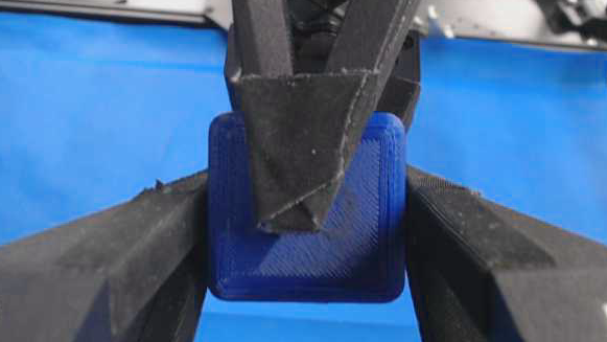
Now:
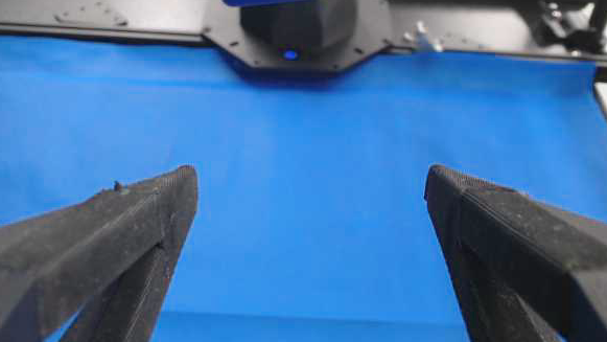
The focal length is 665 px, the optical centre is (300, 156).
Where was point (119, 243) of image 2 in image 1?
on the gripper
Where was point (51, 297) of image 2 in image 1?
on the gripper
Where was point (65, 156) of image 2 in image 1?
[60, 141]
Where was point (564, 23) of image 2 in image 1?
[580, 10]
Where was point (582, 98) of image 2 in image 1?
[597, 90]
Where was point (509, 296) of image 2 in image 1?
on the gripper
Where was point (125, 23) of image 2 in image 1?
[125, 1]
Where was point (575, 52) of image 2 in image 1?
[590, 41]
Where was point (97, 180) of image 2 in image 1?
[93, 168]
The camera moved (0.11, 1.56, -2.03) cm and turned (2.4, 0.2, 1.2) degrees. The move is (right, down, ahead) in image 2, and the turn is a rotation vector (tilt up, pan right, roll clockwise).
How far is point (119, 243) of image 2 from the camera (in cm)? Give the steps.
Match in image 1: it moves with the camera, so can't triangulate
Estimated depth ~ 11.7 cm
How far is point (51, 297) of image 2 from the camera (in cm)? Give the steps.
Match in image 1: it moves with the camera, so can't triangulate
Estimated depth ~ 9.4 cm
